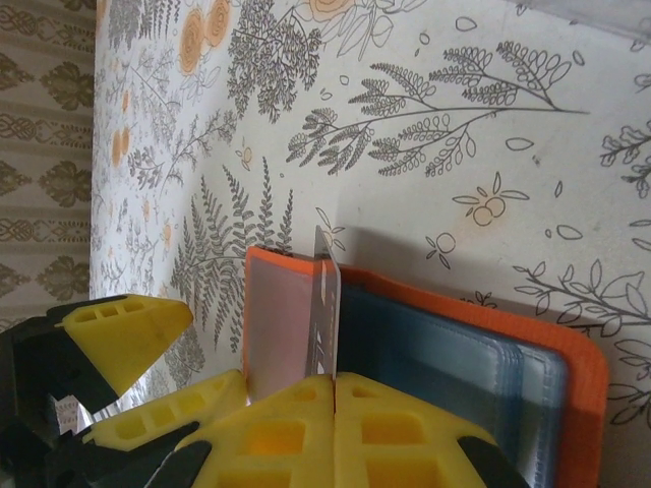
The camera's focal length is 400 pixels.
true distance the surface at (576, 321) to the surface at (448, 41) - 7.9 cm
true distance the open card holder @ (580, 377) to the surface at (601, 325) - 1.2 cm
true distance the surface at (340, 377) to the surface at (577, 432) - 4.8 cm
